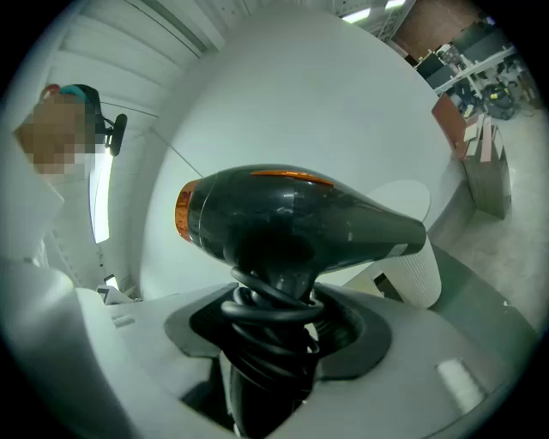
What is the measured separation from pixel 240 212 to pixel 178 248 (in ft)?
4.940

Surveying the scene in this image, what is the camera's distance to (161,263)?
134.2cm

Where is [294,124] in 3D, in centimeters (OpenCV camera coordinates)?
(13.6, -58.2, 70.0)

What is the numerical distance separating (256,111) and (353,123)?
2.078 feet

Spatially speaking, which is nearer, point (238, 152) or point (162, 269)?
point (238, 152)

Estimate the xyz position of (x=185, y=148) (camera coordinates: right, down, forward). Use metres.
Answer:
(-0.726, -0.573, 0.877)

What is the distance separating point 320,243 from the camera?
0.259ft

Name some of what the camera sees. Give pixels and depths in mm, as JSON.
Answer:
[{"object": "hair dryer", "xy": [292, 218], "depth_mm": 74}]

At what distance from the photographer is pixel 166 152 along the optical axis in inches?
36.01

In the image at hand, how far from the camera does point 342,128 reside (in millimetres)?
648

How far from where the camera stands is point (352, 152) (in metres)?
0.676

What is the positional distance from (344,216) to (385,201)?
1.995 ft

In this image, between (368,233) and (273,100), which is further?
(273,100)

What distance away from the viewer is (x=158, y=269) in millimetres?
1416

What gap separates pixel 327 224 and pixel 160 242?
71.05 inches

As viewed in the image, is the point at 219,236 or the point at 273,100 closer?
the point at 219,236

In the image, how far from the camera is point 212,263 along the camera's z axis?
111.7 centimetres

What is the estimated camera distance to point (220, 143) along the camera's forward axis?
820 mm
